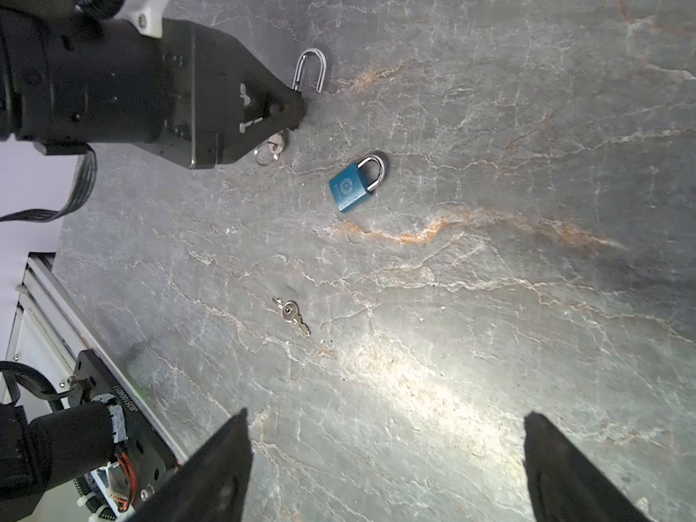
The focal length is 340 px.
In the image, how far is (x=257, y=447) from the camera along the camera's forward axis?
0.297 meters

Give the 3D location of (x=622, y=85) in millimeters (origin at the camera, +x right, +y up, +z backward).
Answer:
(138, 82, -152)

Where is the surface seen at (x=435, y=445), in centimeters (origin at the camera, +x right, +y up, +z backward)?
(5.4, -10.4, -21.0)

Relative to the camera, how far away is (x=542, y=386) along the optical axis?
176 mm

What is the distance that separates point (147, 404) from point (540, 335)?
15.25 inches

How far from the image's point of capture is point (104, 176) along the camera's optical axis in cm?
45.4

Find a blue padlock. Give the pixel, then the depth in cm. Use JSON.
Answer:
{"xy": [353, 185], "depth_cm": 23.2}

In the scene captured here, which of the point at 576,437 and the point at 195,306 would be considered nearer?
the point at 576,437

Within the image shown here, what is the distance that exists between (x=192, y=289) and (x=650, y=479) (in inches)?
14.04

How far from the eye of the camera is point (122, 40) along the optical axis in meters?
0.174

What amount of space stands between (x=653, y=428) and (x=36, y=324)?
701 mm

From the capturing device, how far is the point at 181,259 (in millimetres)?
359

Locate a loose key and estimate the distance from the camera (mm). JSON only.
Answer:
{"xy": [293, 313], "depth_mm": 275}

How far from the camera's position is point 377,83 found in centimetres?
23.3

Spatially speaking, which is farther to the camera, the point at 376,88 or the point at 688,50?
the point at 376,88

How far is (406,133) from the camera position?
22.0 centimetres

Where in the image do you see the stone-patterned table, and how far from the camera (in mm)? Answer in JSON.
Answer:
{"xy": [633, 210], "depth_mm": 151}

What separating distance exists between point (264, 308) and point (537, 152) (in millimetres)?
227

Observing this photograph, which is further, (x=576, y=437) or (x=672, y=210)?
(x=576, y=437)

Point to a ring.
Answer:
(265, 154)

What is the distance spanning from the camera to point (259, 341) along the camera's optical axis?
297mm
